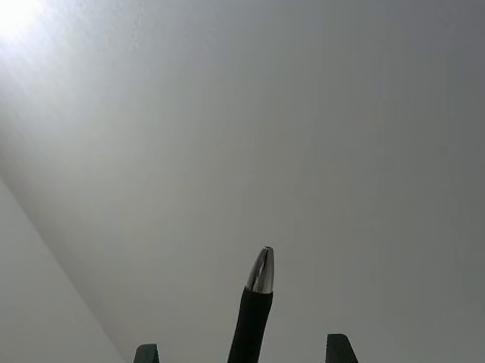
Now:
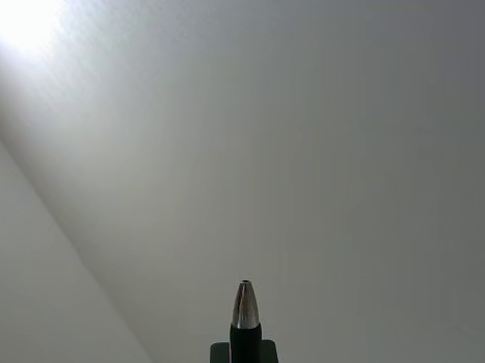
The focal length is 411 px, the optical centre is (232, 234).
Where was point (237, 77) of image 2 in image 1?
[224, 63]
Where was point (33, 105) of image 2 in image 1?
[4, 84]
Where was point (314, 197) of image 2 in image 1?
[295, 187]
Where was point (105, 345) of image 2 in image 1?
[69, 337]
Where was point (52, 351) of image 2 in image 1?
[13, 341]
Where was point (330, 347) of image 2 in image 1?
[303, 337]
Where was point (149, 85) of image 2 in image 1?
[131, 68]
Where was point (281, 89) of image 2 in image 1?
[268, 78]
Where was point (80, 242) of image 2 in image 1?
[47, 229]
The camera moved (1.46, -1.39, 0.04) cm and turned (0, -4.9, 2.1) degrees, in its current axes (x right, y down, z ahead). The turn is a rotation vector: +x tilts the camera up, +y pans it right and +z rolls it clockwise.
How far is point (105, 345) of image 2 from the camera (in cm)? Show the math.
Match in image 1: (69, 337)
Lens distortion: small
Without the rotation = (69, 337) rotated by (0, 4.9, -2.1) degrees = (112, 339)
Shift in x = 112 − 105 = 7 px, too small to triangulate
Estimated depth ≈ 87.6 cm
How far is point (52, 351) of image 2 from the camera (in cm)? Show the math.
Match in image 1: (13, 341)
Lens distortion: small
Without the rotation = (13, 341) rotated by (0, 4.9, -2.1) degrees = (60, 344)
Shift in x = 60 − 52 = 8 px, too small to triangulate
Estimated depth ≈ 83.1 cm
